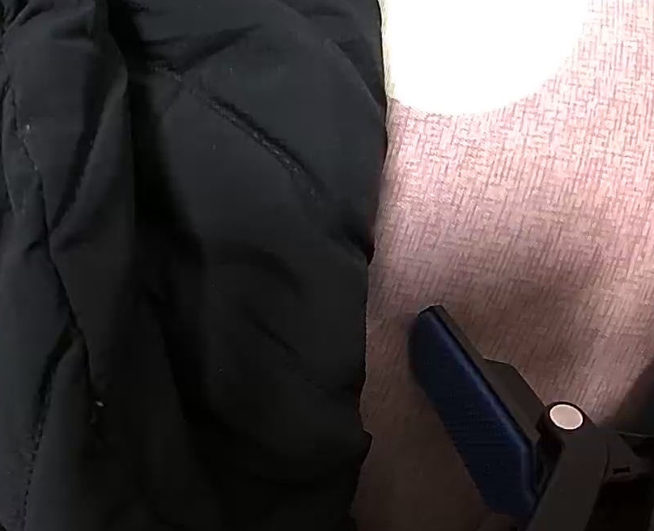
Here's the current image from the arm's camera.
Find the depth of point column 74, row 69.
Its depth is about 7.0 cm.
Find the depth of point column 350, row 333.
Its depth is about 10.1 cm.
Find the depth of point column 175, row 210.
Its depth is about 8.9 cm.
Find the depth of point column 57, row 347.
Its depth is about 7.1 cm.
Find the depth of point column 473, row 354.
Its depth is about 10.1 cm.
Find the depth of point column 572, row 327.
Its depth is about 11.8 cm.
